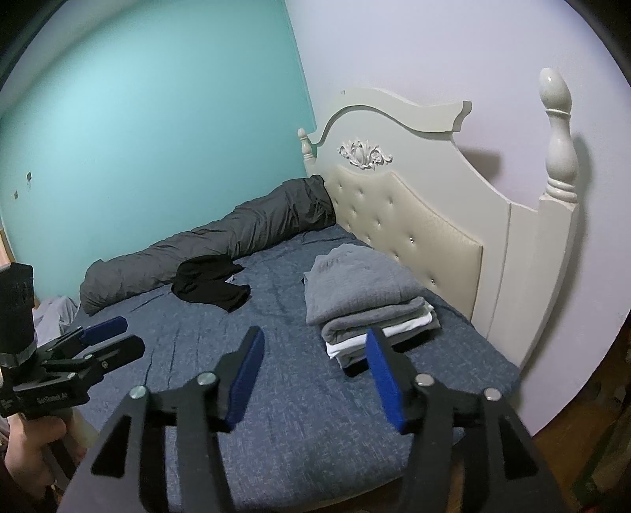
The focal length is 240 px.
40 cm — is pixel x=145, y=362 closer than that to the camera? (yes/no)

no

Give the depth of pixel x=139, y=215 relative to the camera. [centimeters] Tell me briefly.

The depth of pixel x=139, y=215 is 116.7 cm.

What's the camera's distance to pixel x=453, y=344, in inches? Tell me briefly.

From the viewpoint of this photo, pixel x=453, y=344 is 18.3 in away.

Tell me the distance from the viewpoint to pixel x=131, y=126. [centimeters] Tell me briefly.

The range from the camera to pixel x=131, y=126 is 90.0 cm.

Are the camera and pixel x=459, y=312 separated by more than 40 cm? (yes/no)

yes

